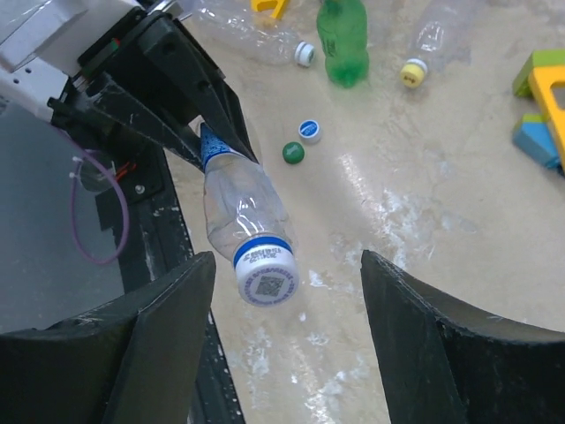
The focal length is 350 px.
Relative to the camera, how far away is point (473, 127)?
438mm

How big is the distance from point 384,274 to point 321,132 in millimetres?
401

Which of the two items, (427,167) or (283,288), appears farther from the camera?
(427,167)

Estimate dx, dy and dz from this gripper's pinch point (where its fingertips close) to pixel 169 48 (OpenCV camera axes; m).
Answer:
(-0.069, -0.116, 0.051)

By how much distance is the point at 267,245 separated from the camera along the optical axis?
0.164 meters

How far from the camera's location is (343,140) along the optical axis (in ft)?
1.568

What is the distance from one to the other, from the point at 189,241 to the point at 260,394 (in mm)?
219

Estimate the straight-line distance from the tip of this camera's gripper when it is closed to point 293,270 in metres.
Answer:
0.013

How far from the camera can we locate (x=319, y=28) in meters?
0.427

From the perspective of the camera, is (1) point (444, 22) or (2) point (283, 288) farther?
(1) point (444, 22)

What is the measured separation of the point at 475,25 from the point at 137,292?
0.573 meters

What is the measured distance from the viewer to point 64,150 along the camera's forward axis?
597mm

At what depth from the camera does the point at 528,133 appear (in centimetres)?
38.5

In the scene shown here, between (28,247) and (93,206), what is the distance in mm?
126

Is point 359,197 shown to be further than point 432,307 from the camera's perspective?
Yes

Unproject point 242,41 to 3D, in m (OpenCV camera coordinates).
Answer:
(-0.078, -0.291, 0.573)

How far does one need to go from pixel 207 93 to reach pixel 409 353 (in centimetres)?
19.9

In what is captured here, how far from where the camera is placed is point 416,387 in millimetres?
84

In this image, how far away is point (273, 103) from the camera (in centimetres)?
52.7

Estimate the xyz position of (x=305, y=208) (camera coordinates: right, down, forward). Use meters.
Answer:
(0.020, -0.012, 0.460)

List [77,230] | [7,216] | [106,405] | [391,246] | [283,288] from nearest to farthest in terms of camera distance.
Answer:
1. [106,405]
2. [283,288]
3. [391,246]
4. [77,230]
5. [7,216]

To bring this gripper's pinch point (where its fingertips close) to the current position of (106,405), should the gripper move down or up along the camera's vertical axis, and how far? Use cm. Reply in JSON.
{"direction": "down", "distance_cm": 1.9}

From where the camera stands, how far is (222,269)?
460mm

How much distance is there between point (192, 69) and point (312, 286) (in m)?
0.288

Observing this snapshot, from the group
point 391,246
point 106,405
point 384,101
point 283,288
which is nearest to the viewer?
point 106,405

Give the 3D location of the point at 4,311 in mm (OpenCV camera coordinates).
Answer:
(-431, 142, 519)

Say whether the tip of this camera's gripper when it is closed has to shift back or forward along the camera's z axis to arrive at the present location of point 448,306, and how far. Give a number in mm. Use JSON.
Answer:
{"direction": "back", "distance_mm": 64}
